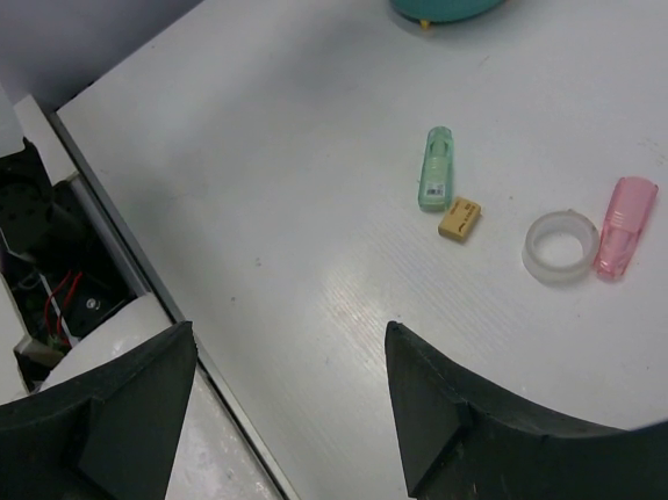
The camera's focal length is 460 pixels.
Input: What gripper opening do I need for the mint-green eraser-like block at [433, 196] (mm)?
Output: Close to 25 mm.
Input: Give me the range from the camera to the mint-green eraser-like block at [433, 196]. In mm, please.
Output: That's 380 mm.
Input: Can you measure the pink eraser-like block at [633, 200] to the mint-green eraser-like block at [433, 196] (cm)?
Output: It comes to 14.4 cm.
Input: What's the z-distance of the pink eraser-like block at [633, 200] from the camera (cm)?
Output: The depth is 33.5 cm.
